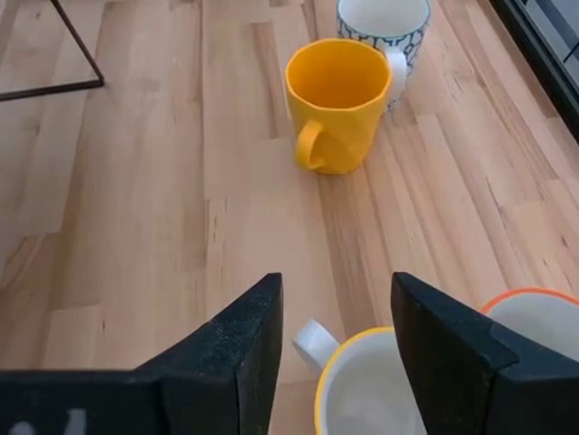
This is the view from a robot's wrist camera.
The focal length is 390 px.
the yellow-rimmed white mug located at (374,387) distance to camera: 24.0 cm
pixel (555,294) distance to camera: 21.5 cm
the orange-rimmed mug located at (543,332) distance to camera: 22.3 cm
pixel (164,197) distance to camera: 39.5 cm
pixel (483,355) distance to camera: 6.1 cm
